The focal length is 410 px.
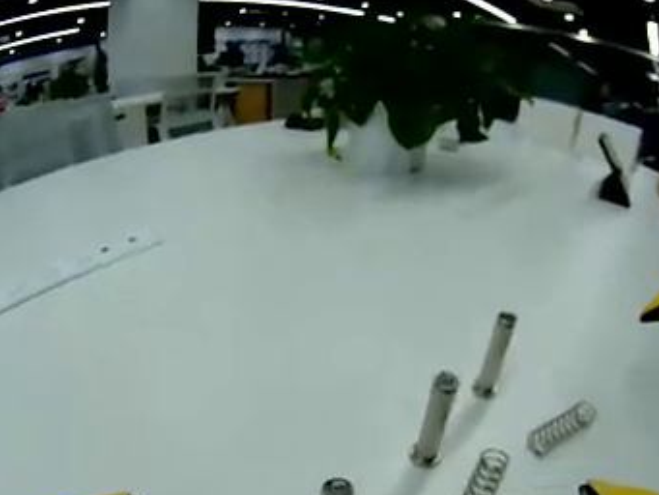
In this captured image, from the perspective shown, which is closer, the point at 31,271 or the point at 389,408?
the point at 389,408

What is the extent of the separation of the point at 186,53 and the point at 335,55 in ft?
16.50

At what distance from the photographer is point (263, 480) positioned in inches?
7.20

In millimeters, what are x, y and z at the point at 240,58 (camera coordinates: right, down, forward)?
(-1333, -2841, 5596)

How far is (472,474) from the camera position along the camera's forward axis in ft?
0.59

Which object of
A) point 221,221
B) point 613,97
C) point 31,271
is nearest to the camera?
point 31,271

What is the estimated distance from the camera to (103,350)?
269 millimetres

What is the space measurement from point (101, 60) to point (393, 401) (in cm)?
644.1

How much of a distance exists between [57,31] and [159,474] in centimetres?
673.8

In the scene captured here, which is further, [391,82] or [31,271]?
[391,82]

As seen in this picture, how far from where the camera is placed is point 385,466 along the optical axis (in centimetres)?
19.2

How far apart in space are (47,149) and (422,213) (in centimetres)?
113.9

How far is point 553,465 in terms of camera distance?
0.18 m

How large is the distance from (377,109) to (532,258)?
350mm

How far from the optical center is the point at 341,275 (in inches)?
14.80

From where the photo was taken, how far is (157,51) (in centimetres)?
450.1

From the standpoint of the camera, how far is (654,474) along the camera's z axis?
165 millimetres

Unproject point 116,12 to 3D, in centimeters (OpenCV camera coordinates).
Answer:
(-267.7, -306.2, 407.4)

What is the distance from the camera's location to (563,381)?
9.76 inches

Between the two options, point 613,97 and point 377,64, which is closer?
point 377,64

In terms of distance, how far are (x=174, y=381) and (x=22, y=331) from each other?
0.575 feet

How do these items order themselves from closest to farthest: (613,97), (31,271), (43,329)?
(43,329), (31,271), (613,97)

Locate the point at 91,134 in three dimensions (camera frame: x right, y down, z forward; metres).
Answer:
(-0.755, -0.385, 1.125)
